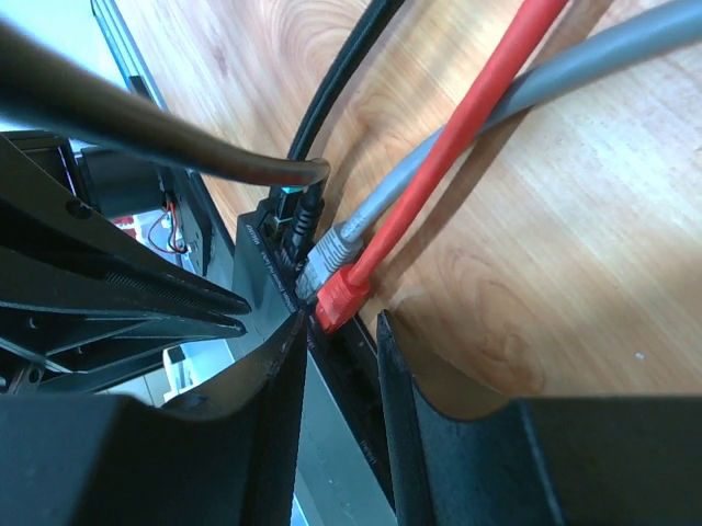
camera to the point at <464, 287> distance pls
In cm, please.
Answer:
~11.3 cm.
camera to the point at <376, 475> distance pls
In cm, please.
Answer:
~13.9 cm.
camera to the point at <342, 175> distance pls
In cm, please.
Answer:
~14.9 cm.
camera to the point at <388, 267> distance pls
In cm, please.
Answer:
~14.1 cm.
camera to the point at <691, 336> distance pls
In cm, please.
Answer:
~7.0 cm.
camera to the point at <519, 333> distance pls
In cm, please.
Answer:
~10.2 cm.
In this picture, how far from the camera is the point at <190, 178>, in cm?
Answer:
~33.7 cm.
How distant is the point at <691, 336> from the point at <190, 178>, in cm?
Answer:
~33.3 cm.
